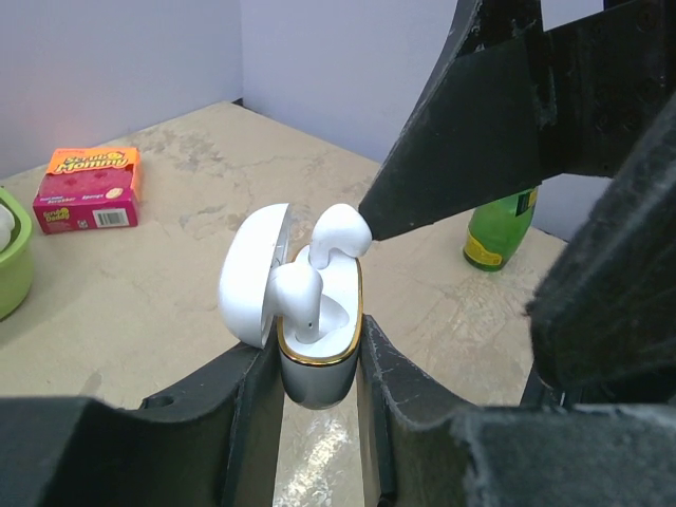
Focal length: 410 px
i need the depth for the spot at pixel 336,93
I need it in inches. 29.6 inches
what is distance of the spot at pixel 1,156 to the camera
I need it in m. 0.551 meters
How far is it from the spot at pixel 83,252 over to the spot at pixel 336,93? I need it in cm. 49.6 centimeters
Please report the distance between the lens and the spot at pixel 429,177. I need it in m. 0.135 meters
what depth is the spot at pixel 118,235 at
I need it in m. 0.505 meters
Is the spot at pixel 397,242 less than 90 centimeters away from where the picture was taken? yes
